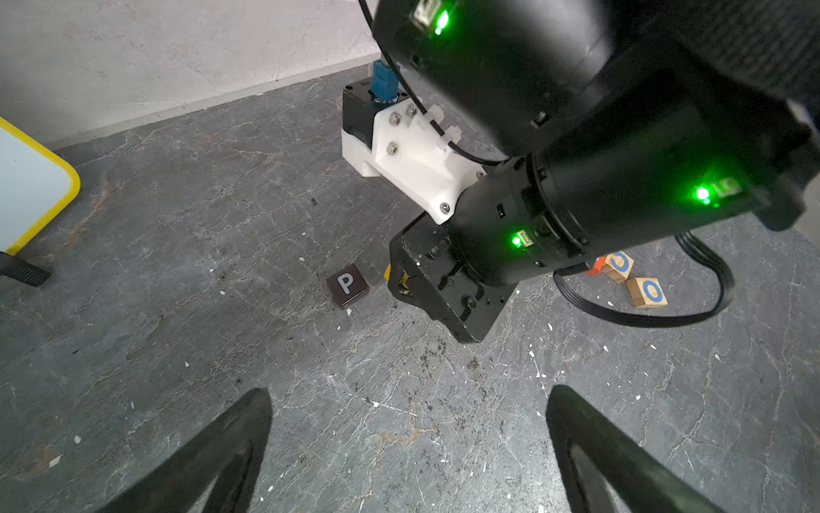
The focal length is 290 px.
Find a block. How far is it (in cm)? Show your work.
Position in the image: (647, 296)
Opposite edges: (631, 298), (660, 287)
Apparent span = sqrt((660 - 631)^2 + (298 - 287)^2) = 31 px
Actual span: about 3.5 cm
Depth = focal length * actual span / apparent span = 290 * 3.5 / 31 = 32.7 cm
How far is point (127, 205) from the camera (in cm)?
27.6
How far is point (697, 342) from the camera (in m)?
0.32
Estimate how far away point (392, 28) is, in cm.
7.9
